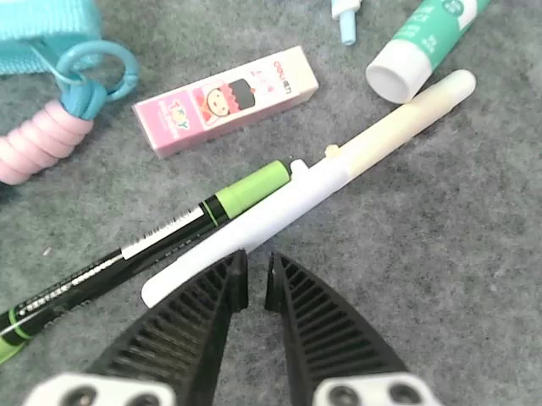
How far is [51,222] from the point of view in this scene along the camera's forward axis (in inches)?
5.07

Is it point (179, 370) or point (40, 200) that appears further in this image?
point (40, 200)

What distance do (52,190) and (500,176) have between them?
16.4 cm

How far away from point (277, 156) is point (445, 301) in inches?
3.25

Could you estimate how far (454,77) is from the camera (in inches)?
5.67

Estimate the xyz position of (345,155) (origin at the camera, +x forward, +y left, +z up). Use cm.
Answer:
(13.5, -2.4, 1.7)

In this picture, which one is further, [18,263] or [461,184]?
[461,184]

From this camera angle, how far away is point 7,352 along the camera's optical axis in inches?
4.65

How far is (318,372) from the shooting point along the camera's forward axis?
8.1 cm

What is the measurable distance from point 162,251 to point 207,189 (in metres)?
0.026

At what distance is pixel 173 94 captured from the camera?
12.4cm

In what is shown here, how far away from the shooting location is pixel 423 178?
0.476 ft

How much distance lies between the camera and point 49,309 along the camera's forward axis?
0.122m

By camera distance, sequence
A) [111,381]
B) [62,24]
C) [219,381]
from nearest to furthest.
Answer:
[111,381]
[62,24]
[219,381]

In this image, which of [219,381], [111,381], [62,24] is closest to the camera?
[111,381]

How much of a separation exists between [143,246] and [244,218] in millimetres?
34

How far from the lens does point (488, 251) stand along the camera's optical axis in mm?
146

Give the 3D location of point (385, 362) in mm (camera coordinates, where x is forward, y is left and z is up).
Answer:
(85, -24, -35)

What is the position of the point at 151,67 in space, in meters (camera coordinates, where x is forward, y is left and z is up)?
(0.136, 0.045, 0.048)

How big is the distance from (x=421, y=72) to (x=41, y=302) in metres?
0.148

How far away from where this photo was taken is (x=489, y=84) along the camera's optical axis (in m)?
0.151

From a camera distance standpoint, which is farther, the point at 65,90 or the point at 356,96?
the point at 356,96

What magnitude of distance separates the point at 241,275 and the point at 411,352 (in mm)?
72
